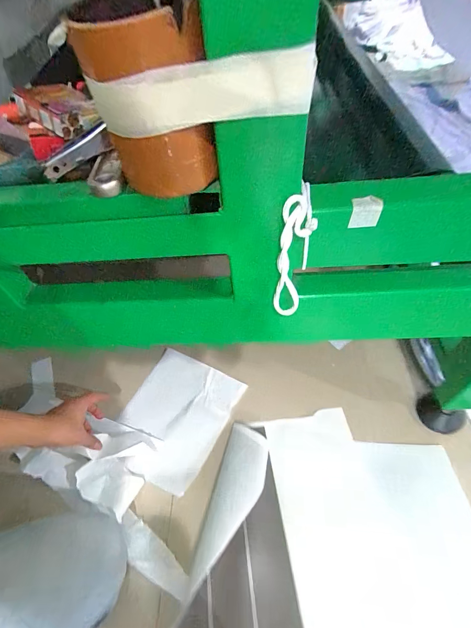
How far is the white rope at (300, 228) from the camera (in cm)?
26.3
